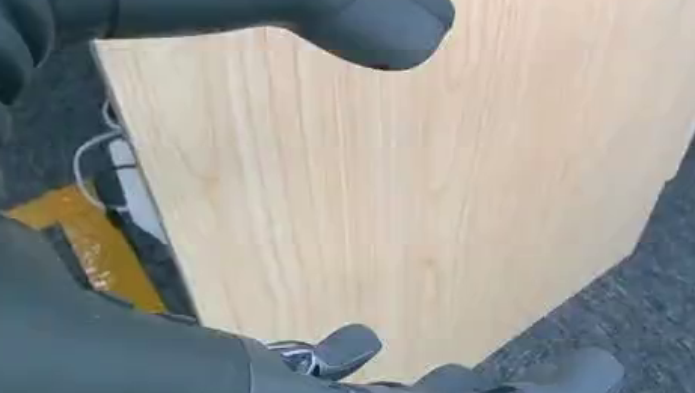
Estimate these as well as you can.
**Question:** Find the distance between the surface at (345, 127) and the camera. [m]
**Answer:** 0.383 meters

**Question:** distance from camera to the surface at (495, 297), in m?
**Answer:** 0.687 meters

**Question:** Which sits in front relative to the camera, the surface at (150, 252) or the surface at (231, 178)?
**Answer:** the surface at (231, 178)

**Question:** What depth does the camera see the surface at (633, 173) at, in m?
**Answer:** 0.702 meters

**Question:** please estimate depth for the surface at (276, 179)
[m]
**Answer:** 0.379 meters

